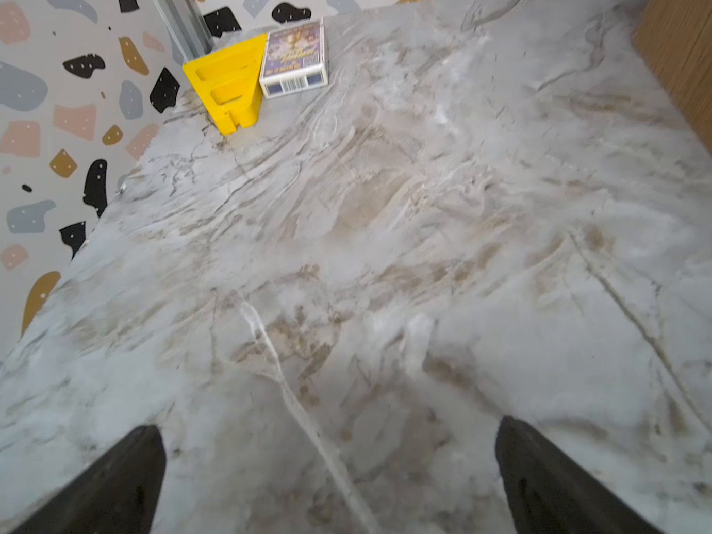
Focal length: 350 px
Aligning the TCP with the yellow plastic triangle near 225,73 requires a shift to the left.
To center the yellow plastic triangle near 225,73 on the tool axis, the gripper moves 10 cm left and 7 cm up.
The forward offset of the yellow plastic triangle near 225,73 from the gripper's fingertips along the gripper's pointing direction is 31 cm.
